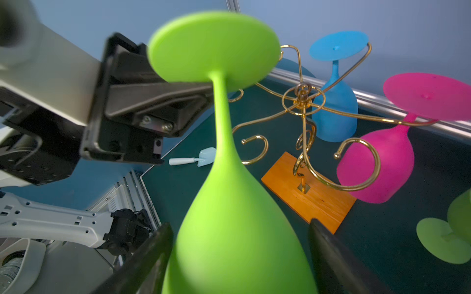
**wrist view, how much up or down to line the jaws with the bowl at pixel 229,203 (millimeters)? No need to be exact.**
up 28 mm

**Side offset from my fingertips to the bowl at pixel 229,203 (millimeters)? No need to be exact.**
left 2 mm

